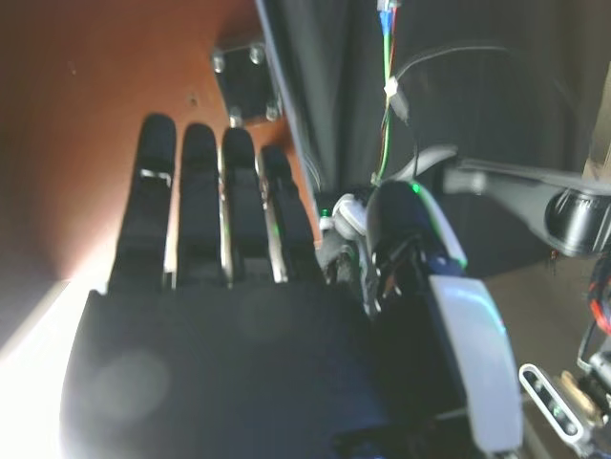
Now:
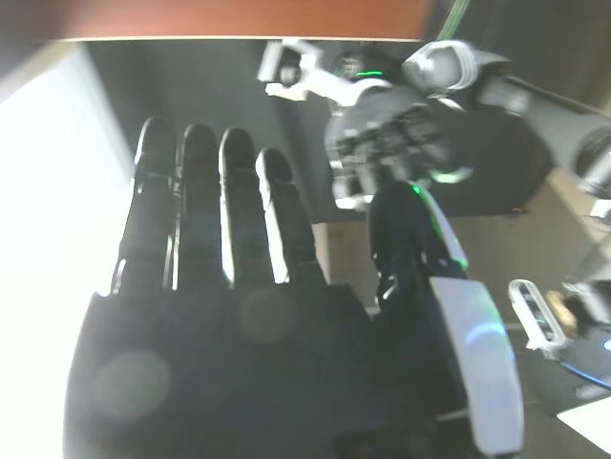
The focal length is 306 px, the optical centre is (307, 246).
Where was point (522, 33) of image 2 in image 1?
[482, 110]
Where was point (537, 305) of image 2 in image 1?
[549, 394]
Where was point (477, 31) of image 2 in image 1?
[438, 122]
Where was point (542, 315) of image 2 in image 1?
[557, 404]
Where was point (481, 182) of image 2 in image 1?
[503, 240]
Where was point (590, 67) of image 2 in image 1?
[564, 112]
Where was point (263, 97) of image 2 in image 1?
hidden
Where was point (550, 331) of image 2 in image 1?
[569, 422]
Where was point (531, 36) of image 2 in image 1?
[491, 109]
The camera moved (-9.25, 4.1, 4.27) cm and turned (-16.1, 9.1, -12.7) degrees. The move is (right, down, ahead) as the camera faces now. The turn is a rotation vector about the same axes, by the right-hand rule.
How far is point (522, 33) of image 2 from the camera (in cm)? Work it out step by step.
Match in image 1: (482, 110)
Lens distortion: too large to triangulate
Depth by eye ≈ 72.4 cm
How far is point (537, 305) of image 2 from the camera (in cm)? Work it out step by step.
Match in image 1: (549, 394)
Lens distortion: too large to triangulate
Depth by eye ≈ 34.0 cm
